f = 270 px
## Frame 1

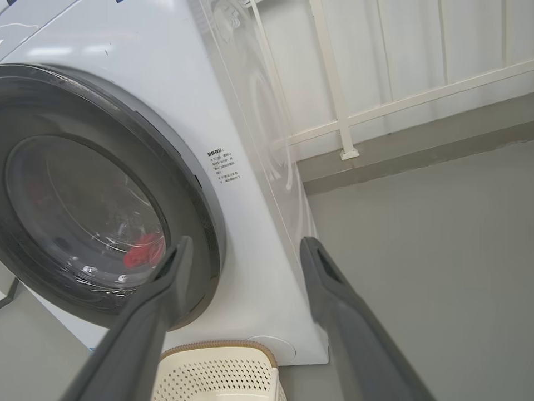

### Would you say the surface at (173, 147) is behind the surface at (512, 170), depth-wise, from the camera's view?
No

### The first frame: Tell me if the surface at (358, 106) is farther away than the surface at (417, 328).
Yes

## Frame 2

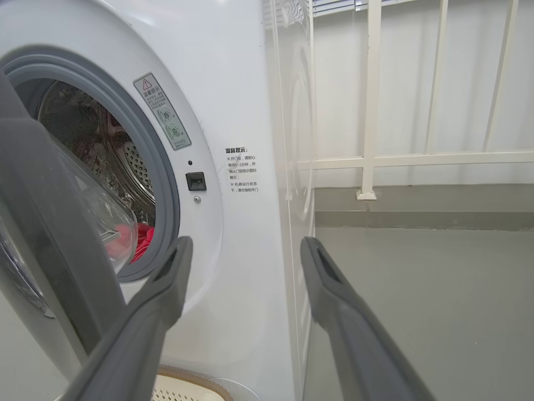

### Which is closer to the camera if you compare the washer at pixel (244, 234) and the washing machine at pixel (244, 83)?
The washing machine

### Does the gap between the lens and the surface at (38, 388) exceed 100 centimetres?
No

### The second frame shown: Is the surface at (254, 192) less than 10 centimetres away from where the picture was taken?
No

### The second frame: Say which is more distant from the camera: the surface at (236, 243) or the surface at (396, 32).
The surface at (396, 32)

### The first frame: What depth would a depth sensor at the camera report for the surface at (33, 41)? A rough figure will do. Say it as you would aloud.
Twenty-nine centimetres

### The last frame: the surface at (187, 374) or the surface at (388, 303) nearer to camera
The surface at (187, 374)

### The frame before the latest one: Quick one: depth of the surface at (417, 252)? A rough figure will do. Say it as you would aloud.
Seventy-two centimetres

